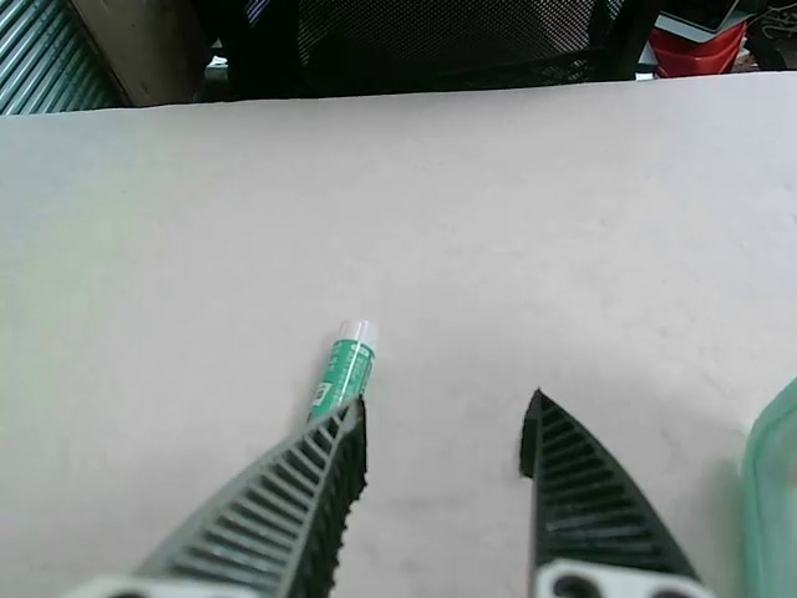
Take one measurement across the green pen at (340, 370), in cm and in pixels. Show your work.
Real size ≈ 1.9 cm
Endpoints: (325, 365), (367, 381)
Size in the image = √((367 − 325)² + (381 − 365)²) = 45 px
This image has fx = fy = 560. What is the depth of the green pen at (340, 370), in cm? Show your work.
Distance = focal length × real size / size in the image = 560 × 1.9 / 45 = 23.6 cm
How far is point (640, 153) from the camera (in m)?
0.35
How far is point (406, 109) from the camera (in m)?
0.38
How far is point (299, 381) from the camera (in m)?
0.25
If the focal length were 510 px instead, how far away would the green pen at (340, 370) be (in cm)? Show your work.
Distance = focal length × real size / size in the image = 510 × 1.9 / 45 = 21.5 cm
